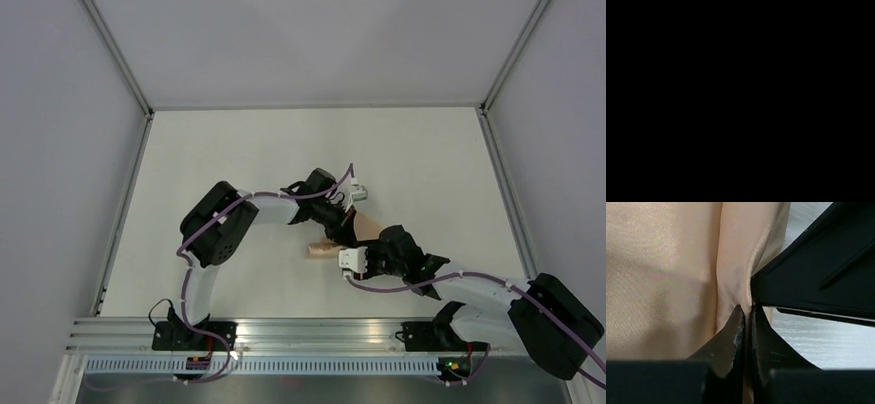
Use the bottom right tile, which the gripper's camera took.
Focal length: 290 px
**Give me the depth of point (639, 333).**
5.3 in

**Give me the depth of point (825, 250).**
4.7 in

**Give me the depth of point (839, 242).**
4.6 in

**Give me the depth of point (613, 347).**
5.1 in

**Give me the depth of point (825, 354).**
8.6 in

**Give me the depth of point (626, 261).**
5.1 in

